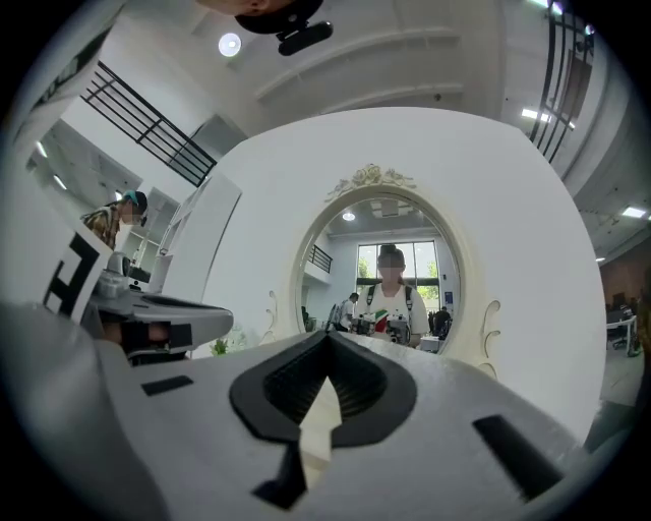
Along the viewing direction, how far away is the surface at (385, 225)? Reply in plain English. From the viewpoint of this photo, the surface at (385, 225) is 449 millimetres away.
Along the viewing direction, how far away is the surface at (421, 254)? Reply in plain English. From the viewpoint of this photo, the surface at (421, 254) is 368 millimetres away.
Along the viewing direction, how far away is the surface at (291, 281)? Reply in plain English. From the viewpoint of this photo, the surface at (291, 281) is 471 millimetres away.
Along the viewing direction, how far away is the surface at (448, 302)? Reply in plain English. From the viewpoint of this photo, the surface at (448, 302) is 292 millimetres away.
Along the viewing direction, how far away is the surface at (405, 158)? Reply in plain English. From the viewpoint of this photo, the surface at (405, 158) is 468 millimetres away.
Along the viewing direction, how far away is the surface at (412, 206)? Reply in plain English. From the viewpoint of this photo, the surface at (412, 206) is 426 millimetres away.
